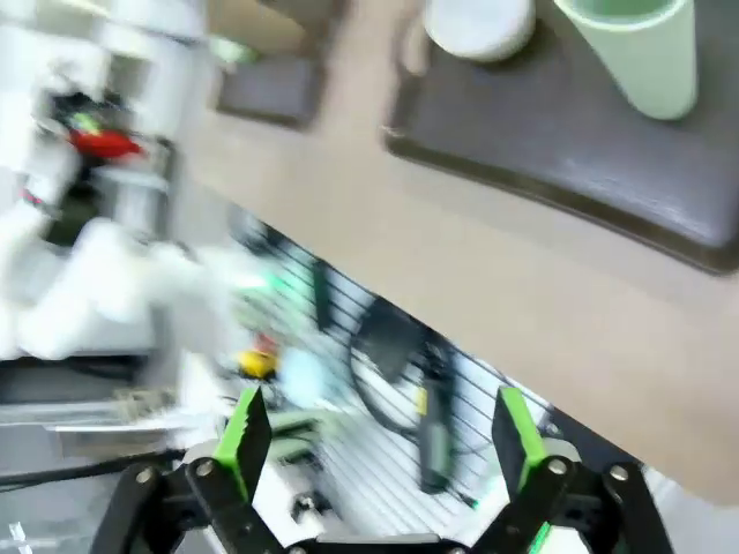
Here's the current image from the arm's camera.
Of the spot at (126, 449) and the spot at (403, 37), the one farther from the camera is the spot at (126, 449).
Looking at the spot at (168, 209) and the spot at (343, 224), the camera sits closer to the spot at (343, 224).
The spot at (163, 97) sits 344.6 cm from the camera.
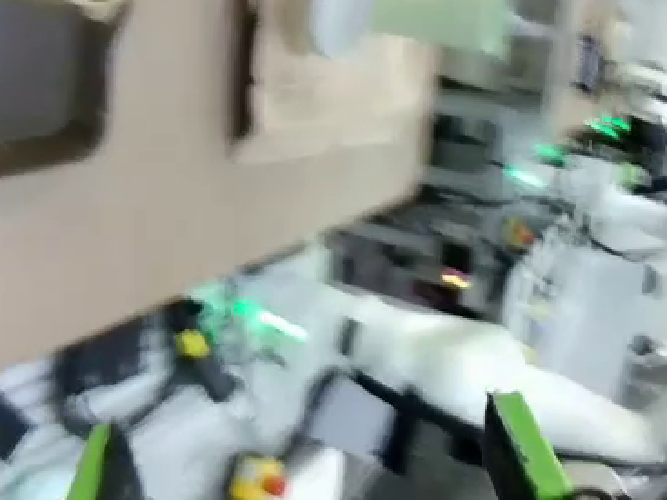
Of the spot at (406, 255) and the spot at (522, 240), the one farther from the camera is the spot at (406, 255).
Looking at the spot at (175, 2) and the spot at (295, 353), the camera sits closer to the spot at (175, 2).
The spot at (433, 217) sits 267.2 cm from the camera.
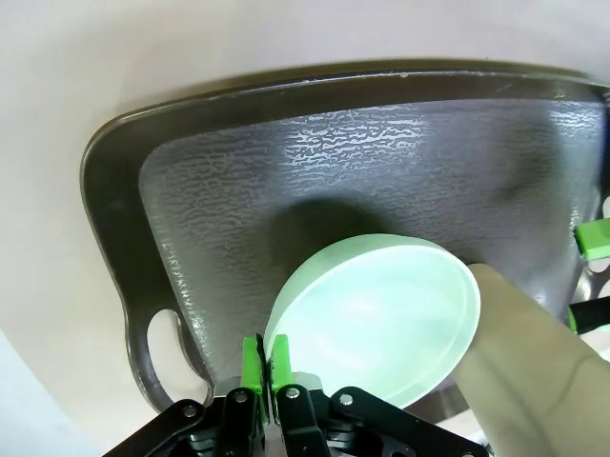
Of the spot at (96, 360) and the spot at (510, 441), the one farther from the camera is the spot at (96, 360).
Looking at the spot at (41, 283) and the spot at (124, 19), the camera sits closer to the spot at (124, 19).
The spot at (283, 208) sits 17.1 cm from the camera.
